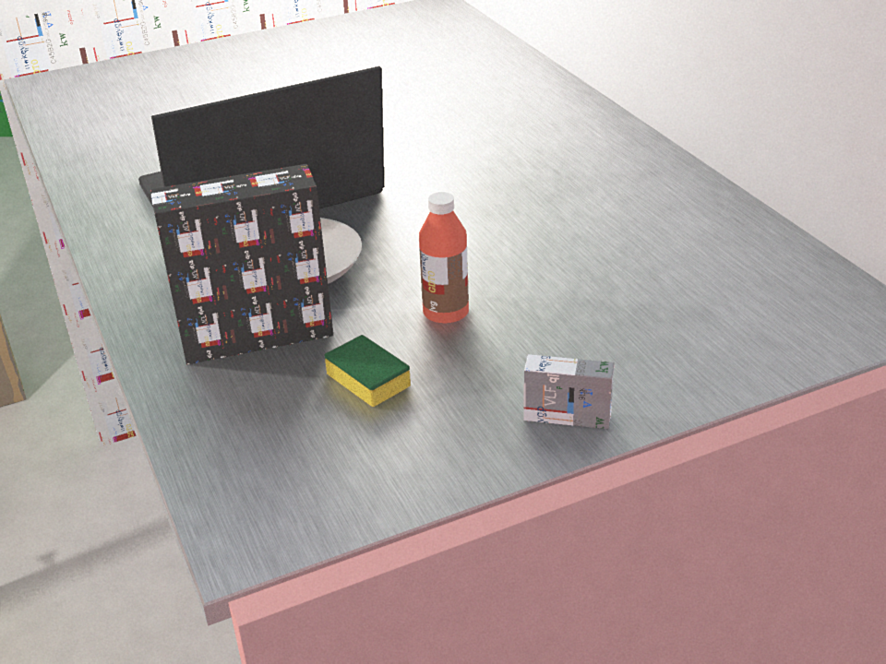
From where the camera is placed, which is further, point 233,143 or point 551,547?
point 233,143

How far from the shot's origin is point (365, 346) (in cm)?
128.4

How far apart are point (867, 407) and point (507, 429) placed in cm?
46.6

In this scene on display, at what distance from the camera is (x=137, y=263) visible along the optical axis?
1.507m

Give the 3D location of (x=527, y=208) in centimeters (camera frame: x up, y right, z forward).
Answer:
(17.2, 11.8, 158.7)

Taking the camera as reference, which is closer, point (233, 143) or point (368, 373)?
point (368, 373)

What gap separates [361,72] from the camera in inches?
59.03

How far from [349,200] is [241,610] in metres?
1.026

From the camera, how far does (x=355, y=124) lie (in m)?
1.545

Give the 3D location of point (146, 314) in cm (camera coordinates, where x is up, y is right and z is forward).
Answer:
(2.1, -36.7, 140.6)

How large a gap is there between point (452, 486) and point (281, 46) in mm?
1243

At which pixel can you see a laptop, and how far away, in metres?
(281, 136), 1.505 metres

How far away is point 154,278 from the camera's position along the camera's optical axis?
1475mm

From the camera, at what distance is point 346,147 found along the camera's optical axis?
156.2 cm

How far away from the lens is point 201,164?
147.6 centimetres

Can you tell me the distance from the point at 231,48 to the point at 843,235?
47.36 inches

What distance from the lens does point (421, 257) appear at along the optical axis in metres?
1.333

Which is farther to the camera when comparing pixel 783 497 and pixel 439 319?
pixel 439 319
